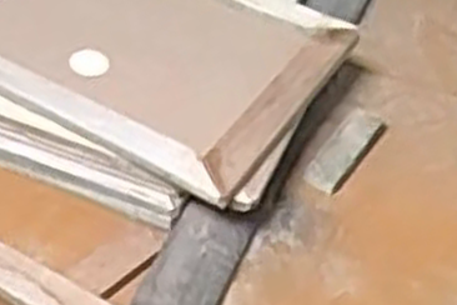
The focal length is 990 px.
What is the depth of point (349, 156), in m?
0.741
